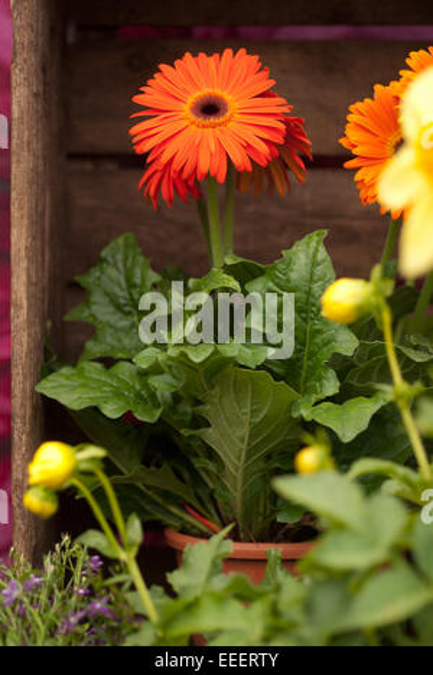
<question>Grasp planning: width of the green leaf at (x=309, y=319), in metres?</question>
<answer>0.078 metres.</answer>
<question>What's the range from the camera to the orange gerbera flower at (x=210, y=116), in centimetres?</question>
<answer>88.5 centimetres.</answer>
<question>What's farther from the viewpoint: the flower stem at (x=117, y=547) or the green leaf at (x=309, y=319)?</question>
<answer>The green leaf.</answer>
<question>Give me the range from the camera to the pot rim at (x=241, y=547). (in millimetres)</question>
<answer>841 millimetres.</answer>
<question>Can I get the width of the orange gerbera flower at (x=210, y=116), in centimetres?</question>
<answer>9.8 centimetres.</answer>
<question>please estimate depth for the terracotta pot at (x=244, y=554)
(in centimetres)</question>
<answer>84.0 centimetres.</answer>
